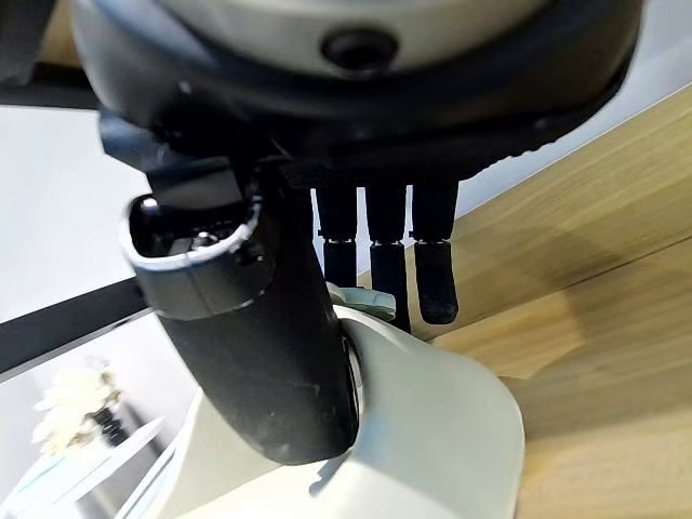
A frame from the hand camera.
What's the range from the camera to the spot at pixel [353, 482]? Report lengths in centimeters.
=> 8.0 cm
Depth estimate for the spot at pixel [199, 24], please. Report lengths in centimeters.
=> 4.0 cm
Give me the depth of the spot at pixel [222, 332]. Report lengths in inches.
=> 2.4 in
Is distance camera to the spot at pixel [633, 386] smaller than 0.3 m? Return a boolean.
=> true
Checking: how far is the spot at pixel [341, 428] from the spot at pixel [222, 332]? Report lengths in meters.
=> 0.039 m
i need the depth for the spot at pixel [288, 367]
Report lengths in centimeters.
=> 6.6 cm
